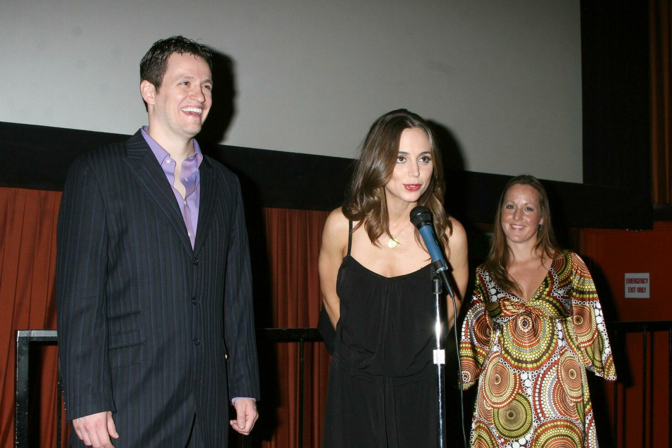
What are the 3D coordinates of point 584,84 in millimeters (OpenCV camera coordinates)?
(2395, -1349, 5500)

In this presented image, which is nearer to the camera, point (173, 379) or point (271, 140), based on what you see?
point (173, 379)

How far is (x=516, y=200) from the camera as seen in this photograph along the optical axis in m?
2.92

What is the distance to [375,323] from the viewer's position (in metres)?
1.97

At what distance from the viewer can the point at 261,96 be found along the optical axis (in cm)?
391

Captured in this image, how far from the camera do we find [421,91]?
4613mm

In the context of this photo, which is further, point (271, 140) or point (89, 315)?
point (271, 140)

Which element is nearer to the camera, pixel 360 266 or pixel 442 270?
pixel 442 270

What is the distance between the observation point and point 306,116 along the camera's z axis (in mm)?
4094

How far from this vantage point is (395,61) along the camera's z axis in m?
4.47

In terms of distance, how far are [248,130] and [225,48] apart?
557 mm

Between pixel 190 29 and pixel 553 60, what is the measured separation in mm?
3449

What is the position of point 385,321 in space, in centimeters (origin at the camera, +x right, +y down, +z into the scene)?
(17, 34, 196)

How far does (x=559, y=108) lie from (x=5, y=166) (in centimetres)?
460

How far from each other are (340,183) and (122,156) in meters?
2.52

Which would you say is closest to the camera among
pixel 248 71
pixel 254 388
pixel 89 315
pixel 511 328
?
pixel 89 315

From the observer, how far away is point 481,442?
8.61 feet

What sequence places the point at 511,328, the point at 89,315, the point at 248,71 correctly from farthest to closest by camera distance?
the point at 248,71 > the point at 511,328 > the point at 89,315

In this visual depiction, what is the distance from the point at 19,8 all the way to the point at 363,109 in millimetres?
2295

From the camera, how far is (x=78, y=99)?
10.9 ft

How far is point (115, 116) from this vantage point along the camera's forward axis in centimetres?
342

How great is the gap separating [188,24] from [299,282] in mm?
2026

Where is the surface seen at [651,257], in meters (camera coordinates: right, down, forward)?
(2.99, 0.31, 5.39)
